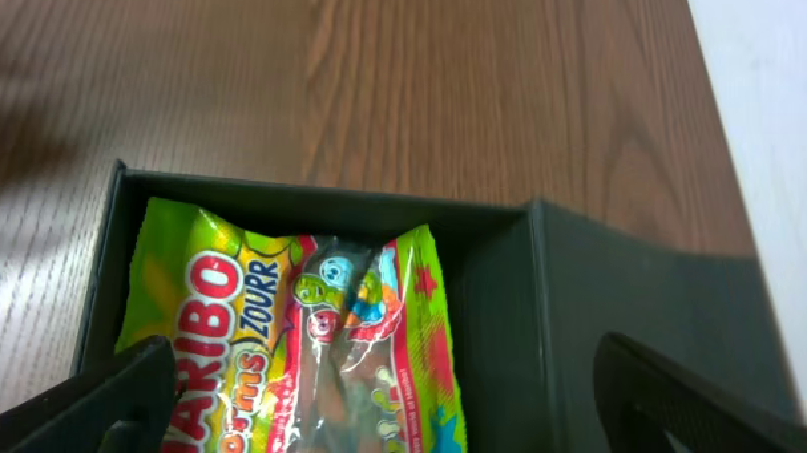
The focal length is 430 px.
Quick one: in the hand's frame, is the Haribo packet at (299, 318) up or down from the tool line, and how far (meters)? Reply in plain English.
The up/down move of the end effector in its own frame that lines it up with the Haribo packet at (299, 318) is 0.066 m down.
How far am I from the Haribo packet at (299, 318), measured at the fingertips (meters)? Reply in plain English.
The separation between the fingertips and the Haribo packet at (299, 318) measures 0.127 m.
